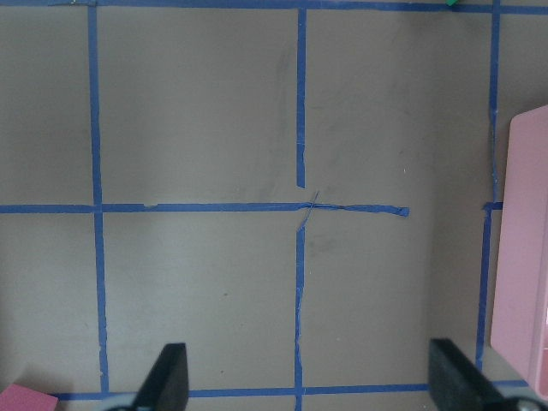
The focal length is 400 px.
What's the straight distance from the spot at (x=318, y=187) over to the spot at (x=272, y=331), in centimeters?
18.8

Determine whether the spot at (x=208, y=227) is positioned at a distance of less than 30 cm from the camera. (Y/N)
N

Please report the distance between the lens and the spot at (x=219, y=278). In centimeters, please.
48.8

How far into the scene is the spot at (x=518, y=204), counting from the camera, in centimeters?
46.2

